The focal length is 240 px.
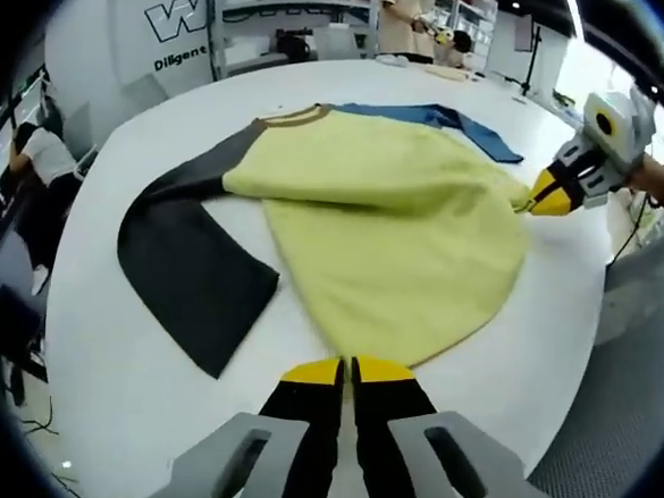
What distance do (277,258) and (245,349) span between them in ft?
0.245

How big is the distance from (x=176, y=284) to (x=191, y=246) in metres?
0.037

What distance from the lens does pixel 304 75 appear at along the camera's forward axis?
61.4 centimetres

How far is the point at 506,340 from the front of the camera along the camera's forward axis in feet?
0.446

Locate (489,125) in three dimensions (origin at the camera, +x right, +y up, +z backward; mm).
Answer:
(359, 289, -414)

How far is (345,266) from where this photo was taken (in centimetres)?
17.3

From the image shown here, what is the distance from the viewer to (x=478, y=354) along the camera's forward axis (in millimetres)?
133

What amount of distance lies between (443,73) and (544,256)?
3.535 feet

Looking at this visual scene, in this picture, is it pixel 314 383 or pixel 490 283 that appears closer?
pixel 314 383

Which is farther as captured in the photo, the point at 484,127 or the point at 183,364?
the point at 484,127

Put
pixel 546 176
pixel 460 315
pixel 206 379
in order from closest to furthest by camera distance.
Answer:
pixel 206 379 → pixel 460 315 → pixel 546 176

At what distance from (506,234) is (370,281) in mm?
146

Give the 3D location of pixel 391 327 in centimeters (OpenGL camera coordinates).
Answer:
(3.6, -4.9, -14.2)

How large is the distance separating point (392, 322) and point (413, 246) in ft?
0.222

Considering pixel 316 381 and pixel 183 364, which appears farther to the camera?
pixel 183 364

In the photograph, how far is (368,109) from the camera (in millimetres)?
381

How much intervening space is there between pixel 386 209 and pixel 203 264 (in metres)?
0.164

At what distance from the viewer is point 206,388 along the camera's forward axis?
0.122 meters

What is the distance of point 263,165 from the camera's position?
25.9cm

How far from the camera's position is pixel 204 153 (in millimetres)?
292

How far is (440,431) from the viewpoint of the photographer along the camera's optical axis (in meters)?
0.049

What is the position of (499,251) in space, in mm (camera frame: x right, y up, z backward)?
(151, -2, -179)

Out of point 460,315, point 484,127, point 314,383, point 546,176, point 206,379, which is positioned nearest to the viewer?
point 314,383
